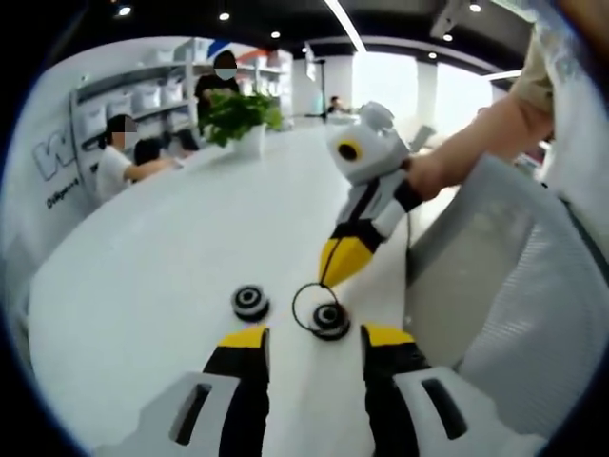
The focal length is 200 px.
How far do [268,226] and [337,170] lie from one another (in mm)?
325

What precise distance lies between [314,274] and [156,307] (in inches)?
9.12

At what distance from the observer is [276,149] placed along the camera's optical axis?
874mm

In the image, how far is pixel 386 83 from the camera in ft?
11.895

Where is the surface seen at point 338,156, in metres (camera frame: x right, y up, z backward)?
(0.029, 0.084, -0.208)

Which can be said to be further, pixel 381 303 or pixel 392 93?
pixel 392 93

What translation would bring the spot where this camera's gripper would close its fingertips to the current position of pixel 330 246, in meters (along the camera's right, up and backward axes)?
(0.015, 0.046, -0.078)

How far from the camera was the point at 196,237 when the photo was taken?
1.102ft

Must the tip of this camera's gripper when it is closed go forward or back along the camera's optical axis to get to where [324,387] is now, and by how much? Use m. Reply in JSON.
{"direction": "forward", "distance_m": 0.030}

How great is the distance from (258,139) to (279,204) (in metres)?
0.487

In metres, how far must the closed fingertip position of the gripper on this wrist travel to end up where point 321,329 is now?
0.072

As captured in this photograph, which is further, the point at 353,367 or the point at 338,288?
the point at 338,288

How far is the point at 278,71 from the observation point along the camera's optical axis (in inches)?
120.17

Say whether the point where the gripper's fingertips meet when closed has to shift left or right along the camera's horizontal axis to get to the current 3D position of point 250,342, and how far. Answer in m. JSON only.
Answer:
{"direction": "left", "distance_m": 0.034}

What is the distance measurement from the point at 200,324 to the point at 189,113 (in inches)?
101.64

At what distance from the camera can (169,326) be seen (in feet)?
0.616

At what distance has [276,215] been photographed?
386 millimetres

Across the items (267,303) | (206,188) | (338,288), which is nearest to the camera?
(267,303)

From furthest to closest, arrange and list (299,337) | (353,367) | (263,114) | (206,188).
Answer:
1. (263,114)
2. (206,188)
3. (299,337)
4. (353,367)

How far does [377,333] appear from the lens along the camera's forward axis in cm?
9.3

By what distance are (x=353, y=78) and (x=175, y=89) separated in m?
4.126

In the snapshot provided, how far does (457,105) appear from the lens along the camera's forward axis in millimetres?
3085

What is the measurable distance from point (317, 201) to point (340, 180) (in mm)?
135

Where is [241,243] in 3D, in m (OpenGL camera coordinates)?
(-0.115, -0.016, -0.320)

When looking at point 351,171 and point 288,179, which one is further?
point 288,179

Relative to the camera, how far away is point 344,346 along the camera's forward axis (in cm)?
17.9

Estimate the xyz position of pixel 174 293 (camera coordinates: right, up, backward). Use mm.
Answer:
(-193, -85, -229)
